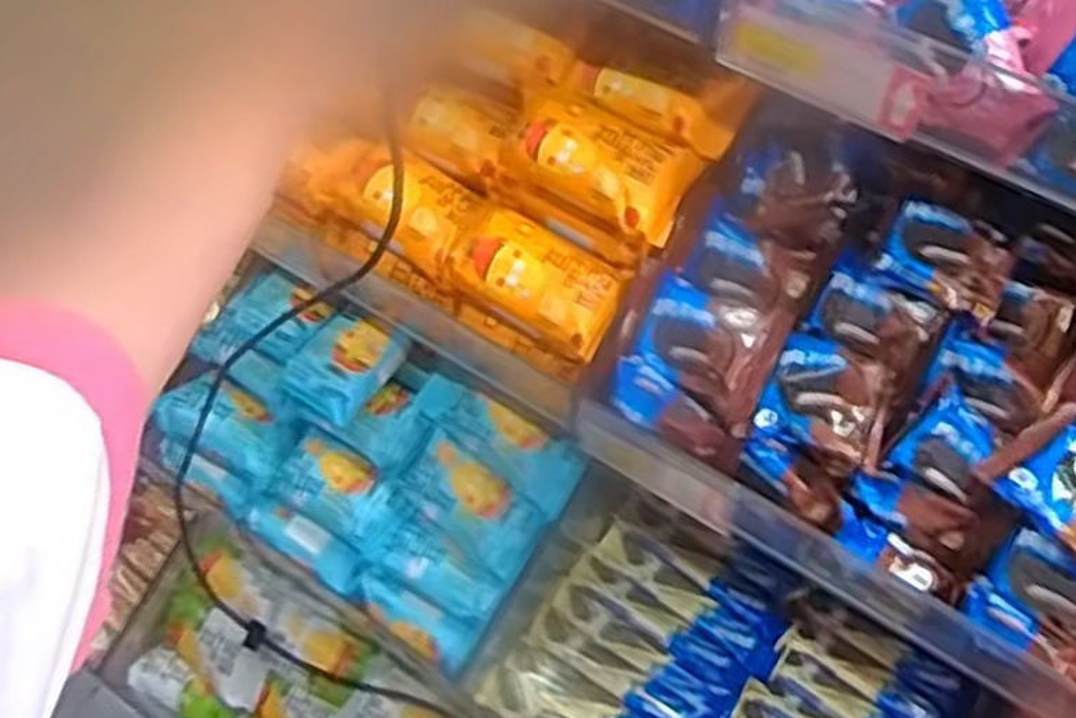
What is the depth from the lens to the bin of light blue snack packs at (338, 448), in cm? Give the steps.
Opposite edges: (191, 354), (524, 568)
Real size across the view ≈ 26.9 cm
Size in pixels = √((524 - 191)² + (568 - 354)²) = 396 px
Focal length ≈ 1030 px
Distance = focal length × real size / size in pixels = 1030 × 26.9 / 396 = 70.0 cm
